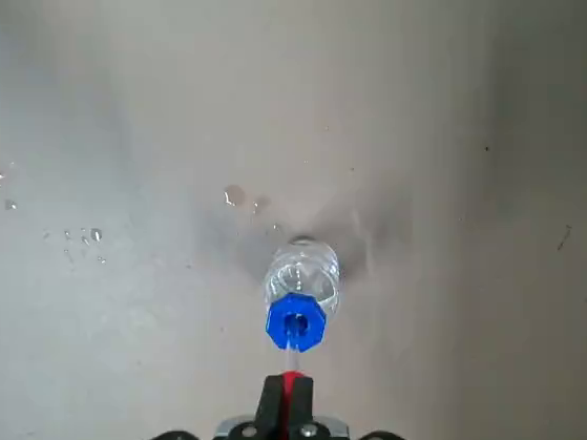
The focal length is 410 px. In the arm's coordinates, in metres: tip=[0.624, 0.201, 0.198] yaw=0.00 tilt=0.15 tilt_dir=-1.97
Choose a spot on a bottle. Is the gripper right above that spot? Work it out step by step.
Bottle: at (301, 284)
Spot straight below the gripper: (307, 310)
Gap right in the picture ~ -0.005 m
Gap up in the picture ~ 0.008 m
Picture right, in the arm's axes = (cos(yaw), sin(yaw)) = (cos(0.00), sin(0.00)) = (1.000, 0.000)
Picture up, in the arm's axes = (-sin(yaw), cos(yaw)) = (0.000, 1.000)
Move = gap right * picture right + gap up * picture up = -0.005 * (1.000, 0.000) + 0.008 * (0.000, 1.000) = (-0.005, 0.008) m
New position = tip + move = (0.624, 0.201) + (-0.005, 0.008) = (0.619, 0.209) m
Distance to move = sqrt((-0.005)**2 + 0.008**2) = 0.009 m
Lined up (within 0.02 m)? 0.009 < 0.02, so yes
